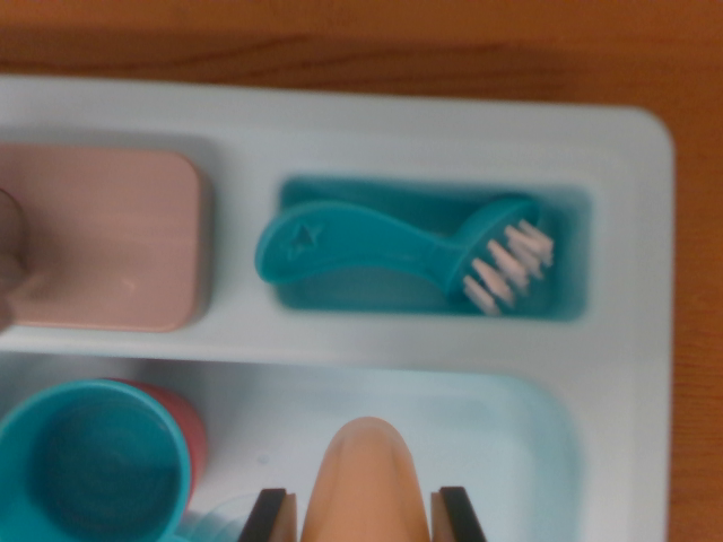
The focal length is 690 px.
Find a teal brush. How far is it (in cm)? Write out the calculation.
Position in the image: (314, 237)
Edges: (255, 261), (551, 254)
Apparent span = √((551 - 255)² + (261 - 254)²) = 296 px
Real span ≈ 9.2 cm
Distance = focal length × real span / apparent span = 690 × 9.2 / 296 = 21.4 cm
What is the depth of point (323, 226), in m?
0.20
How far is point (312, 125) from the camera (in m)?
0.21
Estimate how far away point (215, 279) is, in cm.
20.2
